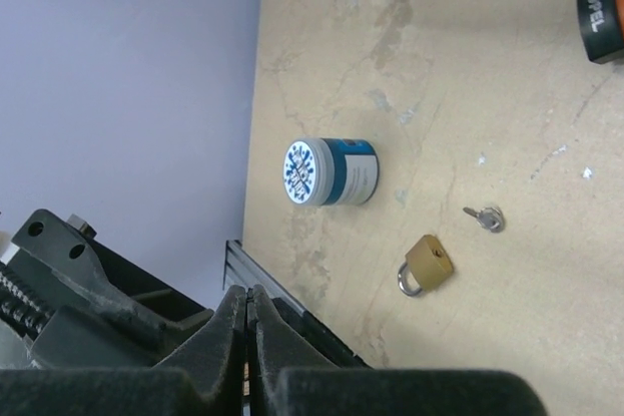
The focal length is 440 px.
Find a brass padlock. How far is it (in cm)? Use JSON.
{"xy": [429, 266], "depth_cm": 34.9}
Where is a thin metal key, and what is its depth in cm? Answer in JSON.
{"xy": [491, 221], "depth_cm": 30.6}
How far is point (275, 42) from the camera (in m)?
0.57
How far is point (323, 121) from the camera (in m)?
0.49
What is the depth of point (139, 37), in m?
0.59
